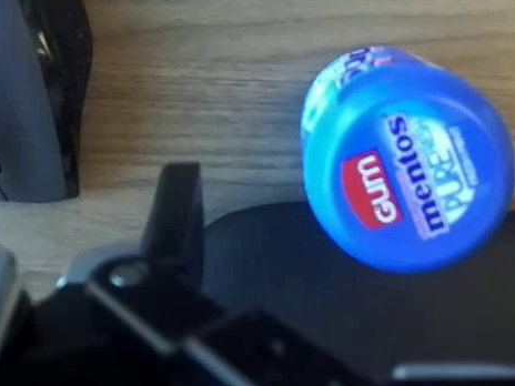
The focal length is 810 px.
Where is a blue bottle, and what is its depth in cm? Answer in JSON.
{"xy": [406, 143], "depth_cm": 20.5}
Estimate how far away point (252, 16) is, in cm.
30.7
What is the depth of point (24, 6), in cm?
27.8
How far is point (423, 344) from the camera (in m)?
0.292
